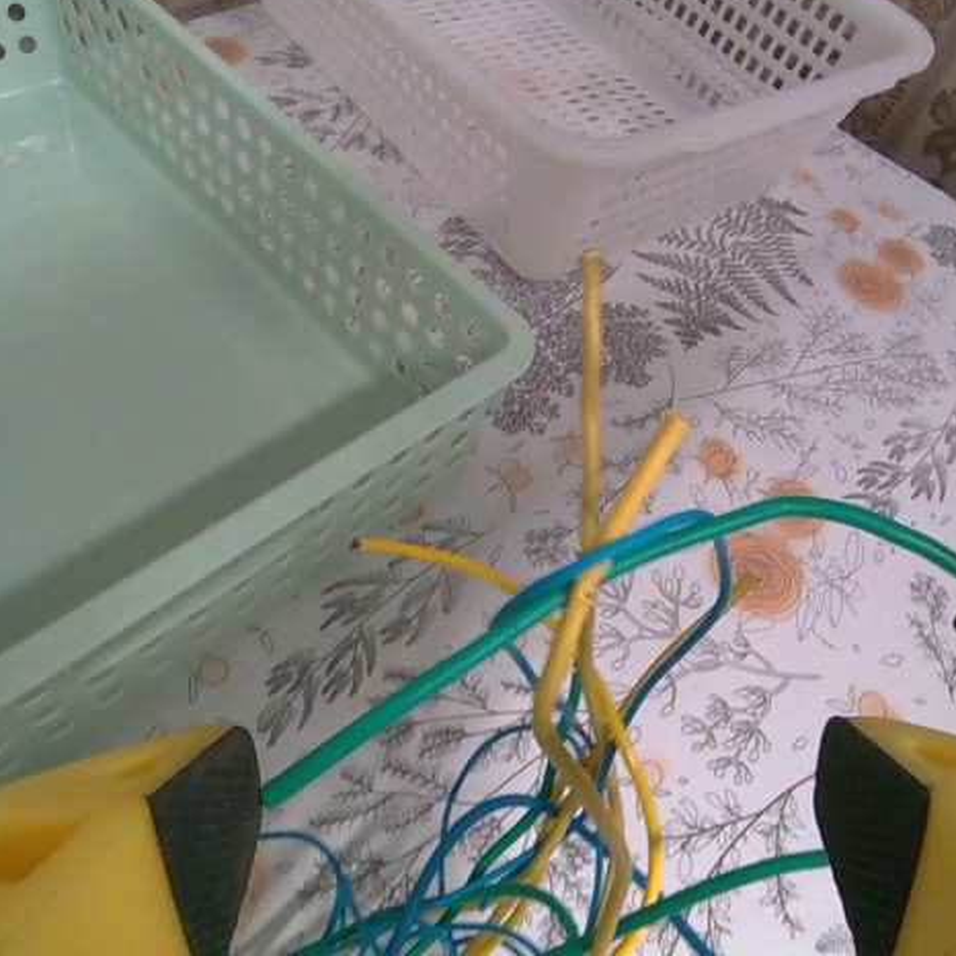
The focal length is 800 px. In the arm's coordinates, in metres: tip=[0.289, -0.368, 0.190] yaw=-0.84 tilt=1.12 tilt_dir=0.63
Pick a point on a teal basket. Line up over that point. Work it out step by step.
Teal basket: pixel (169, 366)
Spot straight below the gripper: (429, 933)
Gap right in the image ≈ -0.118 m
Gap up in the image ≈ 0.200 m
Image right, in the arm's axes = (cos(yaw), sin(yaw)) = (cos(-0.84), sin(-0.84)) = (0.667, -0.745)
Image up, in the arm's axes = (-sin(yaw), cos(yaw)) = (0.745, 0.667)
Move = gap right × image right + gap up × image up = -0.118 × (0.667, -0.745) + 0.200 × (0.745, 0.667) = (0.070, 0.221) m
New position = tip + move = (0.289, -0.368) + (0.070, 0.221) = (0.359, -0.147) m
Distance to move = √(0.070² + 0.221²) = 0.232 m
Lined up already (within 0.02 m)? 0.232 ≥ 0.02, so no
